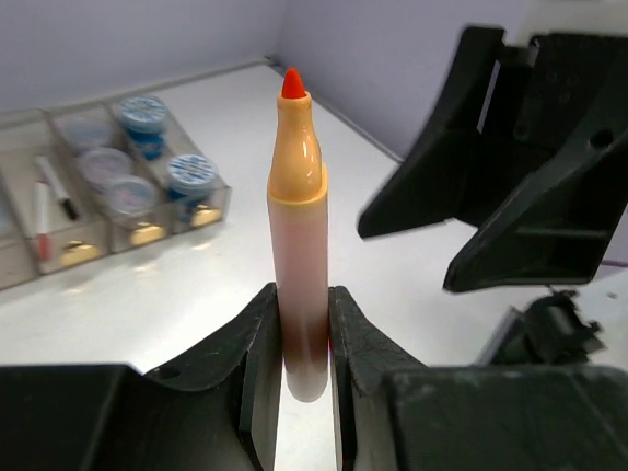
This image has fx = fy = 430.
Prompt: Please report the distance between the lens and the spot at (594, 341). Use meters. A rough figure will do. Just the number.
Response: 0.46

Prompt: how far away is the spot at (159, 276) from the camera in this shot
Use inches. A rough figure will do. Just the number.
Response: 21

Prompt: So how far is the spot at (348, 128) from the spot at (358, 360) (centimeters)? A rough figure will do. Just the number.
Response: 83

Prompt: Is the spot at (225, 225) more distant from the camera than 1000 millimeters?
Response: no

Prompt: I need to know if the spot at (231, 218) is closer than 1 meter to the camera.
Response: yes

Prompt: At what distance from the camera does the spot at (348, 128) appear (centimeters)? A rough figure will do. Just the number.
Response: 87

